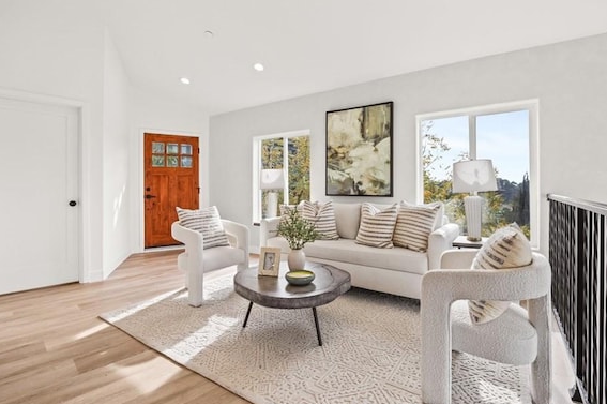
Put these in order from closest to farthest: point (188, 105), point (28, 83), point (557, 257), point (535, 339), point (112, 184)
point (535, 339), point (557, 257), point (28, 83), point (112, 184), point (188, 105)

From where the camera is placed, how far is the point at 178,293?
353 cm

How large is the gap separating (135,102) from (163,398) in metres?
5.18

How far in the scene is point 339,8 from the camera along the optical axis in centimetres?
312

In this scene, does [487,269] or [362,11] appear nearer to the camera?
[487,269]

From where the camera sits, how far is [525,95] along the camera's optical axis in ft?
10.5

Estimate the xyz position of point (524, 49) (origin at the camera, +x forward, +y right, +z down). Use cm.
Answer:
(317, 219, -151)

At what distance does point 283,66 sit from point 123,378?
3729 millimetres

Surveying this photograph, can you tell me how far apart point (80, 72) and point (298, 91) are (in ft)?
8.88

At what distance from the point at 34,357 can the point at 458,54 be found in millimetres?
4450

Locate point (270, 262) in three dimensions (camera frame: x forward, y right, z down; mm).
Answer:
(2714, -266, 486)

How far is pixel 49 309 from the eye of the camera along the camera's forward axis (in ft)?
10.3

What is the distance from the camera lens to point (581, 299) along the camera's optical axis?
1.83m

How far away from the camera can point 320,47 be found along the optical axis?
3778 millimetres

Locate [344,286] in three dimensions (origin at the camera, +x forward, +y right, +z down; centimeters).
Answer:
(246, 31, 63)

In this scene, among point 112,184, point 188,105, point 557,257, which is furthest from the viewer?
point 188,105

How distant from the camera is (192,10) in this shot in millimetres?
3594

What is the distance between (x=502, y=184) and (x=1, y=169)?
205 inches

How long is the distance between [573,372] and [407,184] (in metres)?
2.45

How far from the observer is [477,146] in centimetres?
360

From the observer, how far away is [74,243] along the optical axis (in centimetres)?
398

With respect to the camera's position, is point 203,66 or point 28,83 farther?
point 203,66

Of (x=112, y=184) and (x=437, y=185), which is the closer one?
(x=437, y=185)
